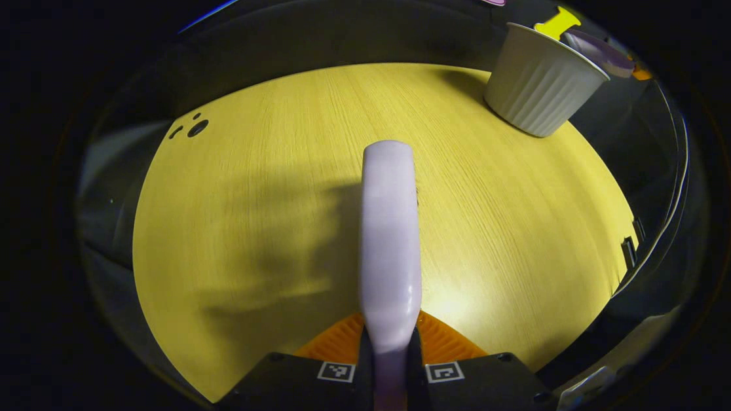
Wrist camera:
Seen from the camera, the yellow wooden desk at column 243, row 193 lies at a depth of 21.7 centimeters.
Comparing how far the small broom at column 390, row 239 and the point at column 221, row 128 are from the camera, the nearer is the small broom at column 390, row 239.
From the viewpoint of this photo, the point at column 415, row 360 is 7.6 centimeters away.
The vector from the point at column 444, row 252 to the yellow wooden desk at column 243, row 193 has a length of 23.4 centimeters.
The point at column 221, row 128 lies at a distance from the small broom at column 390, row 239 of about 35.6 centimeters.
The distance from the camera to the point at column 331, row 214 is 20.8 centimeters.
